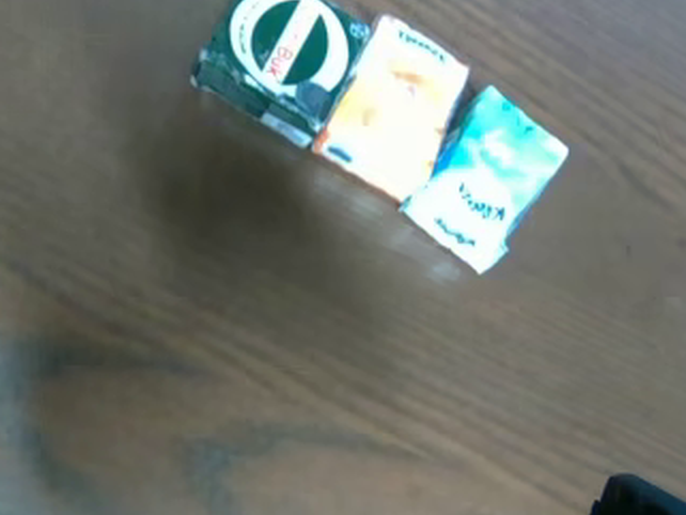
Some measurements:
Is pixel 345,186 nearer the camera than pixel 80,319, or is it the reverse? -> pixel 80,319
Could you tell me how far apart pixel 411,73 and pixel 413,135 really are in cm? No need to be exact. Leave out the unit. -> 3
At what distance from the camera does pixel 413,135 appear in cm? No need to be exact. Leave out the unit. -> 32
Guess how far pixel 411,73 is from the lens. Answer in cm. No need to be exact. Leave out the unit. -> 33
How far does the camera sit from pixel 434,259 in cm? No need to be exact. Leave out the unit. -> 34
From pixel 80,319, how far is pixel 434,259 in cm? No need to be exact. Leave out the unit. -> 17
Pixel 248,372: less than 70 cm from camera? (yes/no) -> yes
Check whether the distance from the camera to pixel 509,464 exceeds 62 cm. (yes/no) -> no
